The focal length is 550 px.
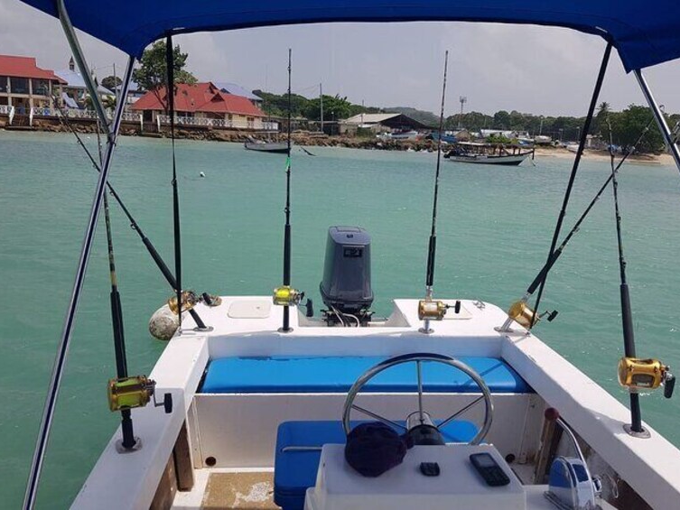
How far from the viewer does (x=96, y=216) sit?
1.71 meters

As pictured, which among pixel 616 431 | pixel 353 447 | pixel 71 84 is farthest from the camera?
pixel 71 84

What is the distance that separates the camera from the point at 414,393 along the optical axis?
267 centimetres

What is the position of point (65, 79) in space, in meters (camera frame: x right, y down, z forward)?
(-22.78, -14.53, 45.36)

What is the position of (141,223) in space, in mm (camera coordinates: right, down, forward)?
(-4925, -783, 13565)

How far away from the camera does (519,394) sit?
278 centimetres

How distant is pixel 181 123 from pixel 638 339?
5438 centimetres

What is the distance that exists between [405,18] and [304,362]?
68.8 inches

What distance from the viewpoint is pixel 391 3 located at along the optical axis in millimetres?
2099

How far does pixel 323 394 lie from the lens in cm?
265

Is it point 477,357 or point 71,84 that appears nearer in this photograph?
point 477,357

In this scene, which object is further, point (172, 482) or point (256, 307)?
point (256, 307)

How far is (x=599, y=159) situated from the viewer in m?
70.1

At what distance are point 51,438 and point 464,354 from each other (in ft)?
11.2

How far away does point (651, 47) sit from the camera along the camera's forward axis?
2.26m

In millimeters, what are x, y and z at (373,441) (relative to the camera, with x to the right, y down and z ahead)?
(83, 466, 1370)

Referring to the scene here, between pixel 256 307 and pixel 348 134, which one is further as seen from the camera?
pixel 348 134

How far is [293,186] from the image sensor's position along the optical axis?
23267 mm

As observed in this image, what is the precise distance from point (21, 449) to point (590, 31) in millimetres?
4768

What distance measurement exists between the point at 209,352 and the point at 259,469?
2.17ft

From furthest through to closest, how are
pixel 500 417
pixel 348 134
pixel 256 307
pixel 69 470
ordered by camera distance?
pixel 348 134 > pixel 69 470 > pixel 256 307 > pixel 500 417

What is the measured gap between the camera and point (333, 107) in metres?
68.6

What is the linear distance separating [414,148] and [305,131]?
14.4 metres
